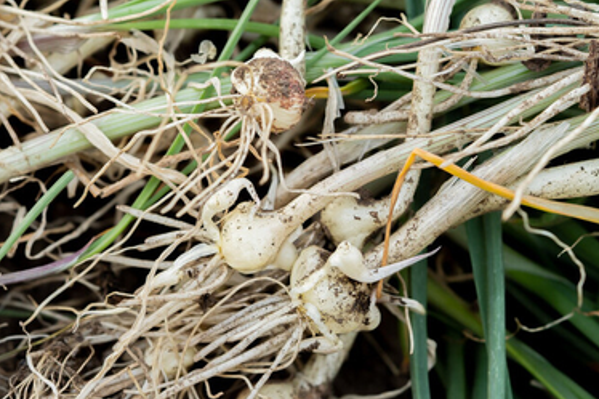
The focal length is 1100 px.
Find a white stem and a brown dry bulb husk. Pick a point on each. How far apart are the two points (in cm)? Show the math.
White stem: pixel (447, 5), depth ≈ 22.7 cm
Brown dry bulb husk: pixel (269, 90), depth ≈ 21.4 cm
Gap across the image ≈ 4.1 cm
Depth gap = 22.7 - 21.4 = 1.3 cm
Total distance = √(gap across the image² + depth gap²) = √(4.1² + 1.3²) = 4.3 cm
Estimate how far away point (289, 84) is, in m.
0.215
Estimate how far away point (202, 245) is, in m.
0.223
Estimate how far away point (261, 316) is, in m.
0.227
